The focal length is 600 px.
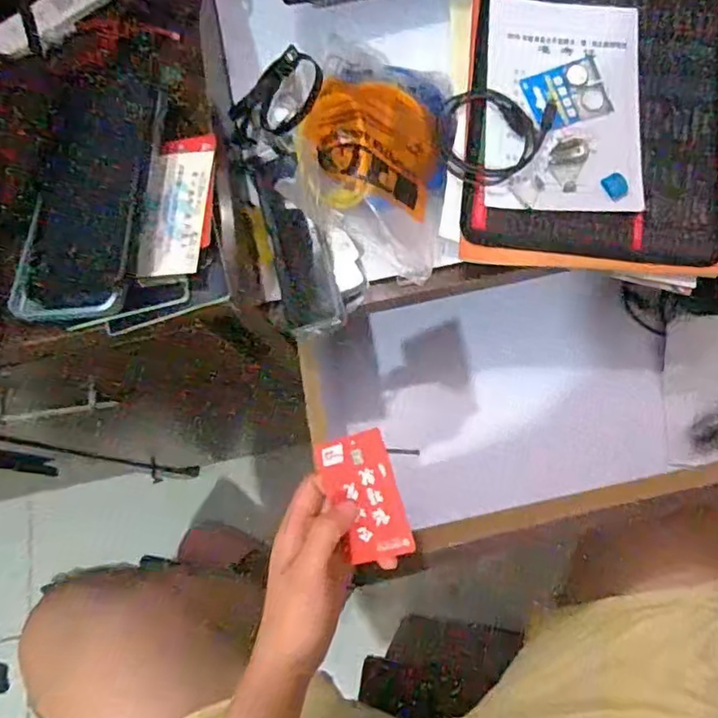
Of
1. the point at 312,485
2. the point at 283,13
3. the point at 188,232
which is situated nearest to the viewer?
the point at 188,232

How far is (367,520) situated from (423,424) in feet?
0.60

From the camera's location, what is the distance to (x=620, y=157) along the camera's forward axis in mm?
442

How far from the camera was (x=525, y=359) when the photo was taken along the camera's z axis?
57.2 cm

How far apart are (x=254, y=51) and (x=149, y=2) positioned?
87 mm

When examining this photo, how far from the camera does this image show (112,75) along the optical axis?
0.49 m

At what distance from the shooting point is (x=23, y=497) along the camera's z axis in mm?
1161

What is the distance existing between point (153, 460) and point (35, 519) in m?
0.36

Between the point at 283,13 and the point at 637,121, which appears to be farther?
the point at 283,13

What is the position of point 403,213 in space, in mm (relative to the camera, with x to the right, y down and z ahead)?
(36, -111, 444)

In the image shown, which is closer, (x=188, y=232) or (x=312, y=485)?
(x=188, y=232)

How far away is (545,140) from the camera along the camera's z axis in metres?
0.45

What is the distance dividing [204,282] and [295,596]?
0.21 metres

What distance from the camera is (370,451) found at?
0.42 m

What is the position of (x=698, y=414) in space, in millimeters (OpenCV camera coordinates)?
(322, 52, 528)

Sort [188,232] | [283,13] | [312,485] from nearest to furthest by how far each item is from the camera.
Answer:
1. [188,232]
2. [312,485]
3. [283,13]

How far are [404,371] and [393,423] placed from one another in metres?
0.05

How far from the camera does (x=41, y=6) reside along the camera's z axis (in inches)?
17.70

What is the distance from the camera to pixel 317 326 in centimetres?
47.5

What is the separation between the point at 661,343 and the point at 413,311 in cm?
24.5

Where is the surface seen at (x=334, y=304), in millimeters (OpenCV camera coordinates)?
(-16, -44, 475)

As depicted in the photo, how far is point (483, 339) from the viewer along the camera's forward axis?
1.919 feet
